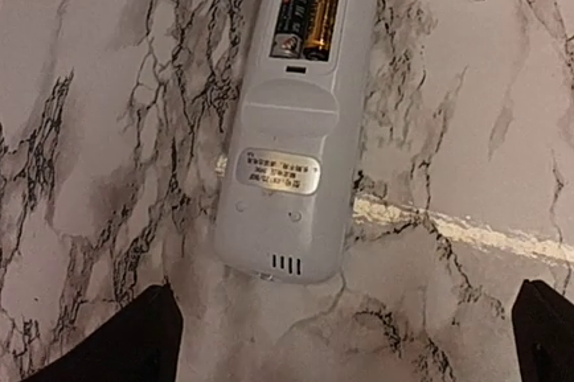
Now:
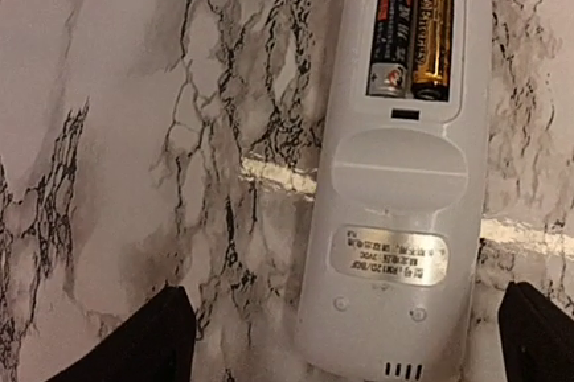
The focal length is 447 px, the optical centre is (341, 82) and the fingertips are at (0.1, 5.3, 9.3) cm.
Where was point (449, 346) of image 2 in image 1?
[322, 247]
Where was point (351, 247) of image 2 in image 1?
[249, 164]
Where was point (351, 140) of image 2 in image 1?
[256, 88]
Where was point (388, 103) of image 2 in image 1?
[284, 62]
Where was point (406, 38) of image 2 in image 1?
[302, 16]
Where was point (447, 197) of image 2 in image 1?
[321, 129]
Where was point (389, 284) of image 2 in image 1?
[274, 191]
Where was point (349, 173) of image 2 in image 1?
[253, 111]
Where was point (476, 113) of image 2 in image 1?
[350, 69]
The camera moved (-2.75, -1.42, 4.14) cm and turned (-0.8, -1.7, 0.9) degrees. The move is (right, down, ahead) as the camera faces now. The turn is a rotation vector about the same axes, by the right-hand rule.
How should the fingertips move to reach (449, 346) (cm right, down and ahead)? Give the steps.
In image 1: (322, 247)
Lens distortion: too large to triangulate
Depth ~ 9.4 cm
Right of the camera ~ 2.6 cm
Down from the camera ~ 6.5 cm
From the fingertips = (right, down, depth) - fingertips = (2.6, 6.5, 9.4) - (0.1, 5.3, 9.3) = (2.5, 1.2, 0.1) cm
Between the fingers? maybe
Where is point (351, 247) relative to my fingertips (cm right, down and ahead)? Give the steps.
In image 1: (249, 164)
Lens distortion: small
With the camera's turn undone = (249, 164) rotated by (0.8, 1.7, -0.9) degrees = (264, 158)
Disparity in y = 158 - 247 = -89 px
Pixels from centre = 158 - 82 = 76 px
Depth = (focal length * move down - pixels from centre * move ahead) / disparity = (447 * (-1.42) - 76 * 4.14) / (-89) = (-634.74 - 314.64) / (-89) = -949.38 / (-89) = 10.7 cm
Right of the camera ~ 0.2 cm
Down from the camera ~ 4.2 cm
From the fingertips = (right, down, depth) - fingertips = (0.2, 4.2, 10.7) - (0.1, 5.3, 9.3) = (0.1, -1.1, 1.4) cm
Between the fingers? no
